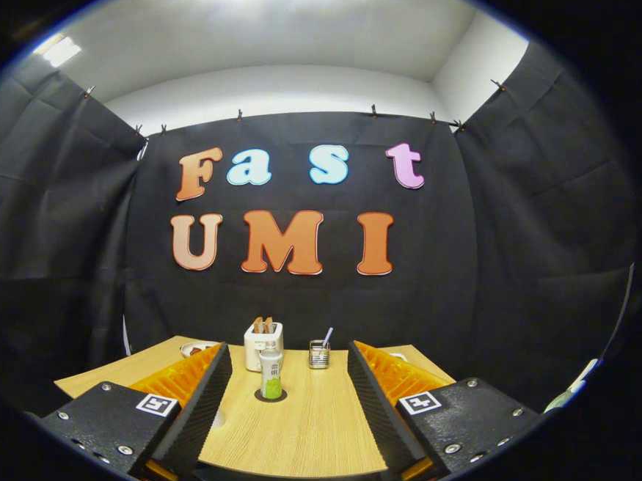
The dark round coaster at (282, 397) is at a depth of 0.490 m.
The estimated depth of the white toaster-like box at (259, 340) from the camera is 0.657 m.
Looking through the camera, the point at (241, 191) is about 0.988 m away.
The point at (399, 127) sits 1.043 m from the camera.
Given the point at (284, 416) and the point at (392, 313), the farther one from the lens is the point at (392, 313).
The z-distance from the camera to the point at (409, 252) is 0.940 m.
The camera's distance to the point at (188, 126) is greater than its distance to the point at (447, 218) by 0.146 m.
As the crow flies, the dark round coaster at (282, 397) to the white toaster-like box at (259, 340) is 0.224 m.
